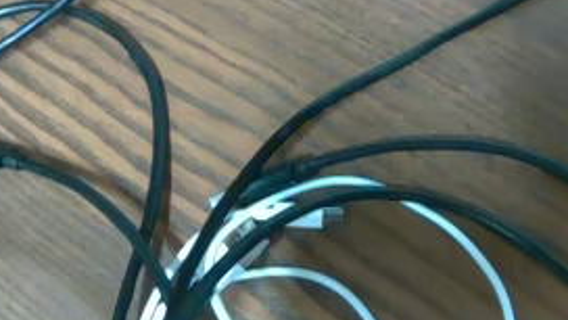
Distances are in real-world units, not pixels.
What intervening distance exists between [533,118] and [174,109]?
0.131m

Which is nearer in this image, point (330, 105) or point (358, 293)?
point (358, 293)

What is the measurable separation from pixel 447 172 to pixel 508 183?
0.021 meters

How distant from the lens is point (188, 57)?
26.3 cm

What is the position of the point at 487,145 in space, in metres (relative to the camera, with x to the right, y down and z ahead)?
(0.071, -0.005, 0.240)

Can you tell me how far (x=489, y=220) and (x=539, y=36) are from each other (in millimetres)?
76

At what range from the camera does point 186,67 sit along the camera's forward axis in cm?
26.1

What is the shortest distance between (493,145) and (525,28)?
0.050 metres

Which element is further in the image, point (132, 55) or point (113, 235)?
point (132, 55)

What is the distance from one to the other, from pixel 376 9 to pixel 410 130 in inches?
2.05

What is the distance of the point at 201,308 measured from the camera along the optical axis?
0.712ft

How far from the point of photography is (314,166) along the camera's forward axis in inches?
9.40

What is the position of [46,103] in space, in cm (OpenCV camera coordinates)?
(-9.2, -2.2, 26.1)

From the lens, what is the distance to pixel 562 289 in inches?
8.74

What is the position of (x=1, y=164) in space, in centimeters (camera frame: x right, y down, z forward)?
(-10.6, 0.2, 25.1)

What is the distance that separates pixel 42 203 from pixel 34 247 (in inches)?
0.64

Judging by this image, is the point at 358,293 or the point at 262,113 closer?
the point at 358,293

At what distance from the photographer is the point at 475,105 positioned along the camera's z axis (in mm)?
247

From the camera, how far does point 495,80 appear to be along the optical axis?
0.249m

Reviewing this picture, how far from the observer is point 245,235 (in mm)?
229

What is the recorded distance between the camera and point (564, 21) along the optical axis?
0.255 metres
